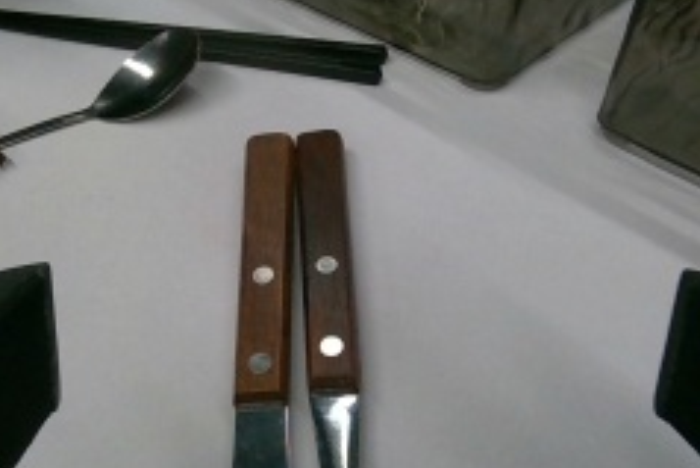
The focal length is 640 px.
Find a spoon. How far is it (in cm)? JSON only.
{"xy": [154, 69], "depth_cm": 24.2}
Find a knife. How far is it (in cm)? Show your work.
Pixel: (263, 334)
Endpoints: (238, 341), (291, 341)
Size in the image = 291 - 238 = 53 px
True size ~ 1.4 cm
Depth = focal length * true size / size in the image = 640 * 1.4 / 53 = 16.9 cm
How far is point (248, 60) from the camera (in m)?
0.265
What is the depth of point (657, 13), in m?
0.180
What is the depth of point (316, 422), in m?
0.152
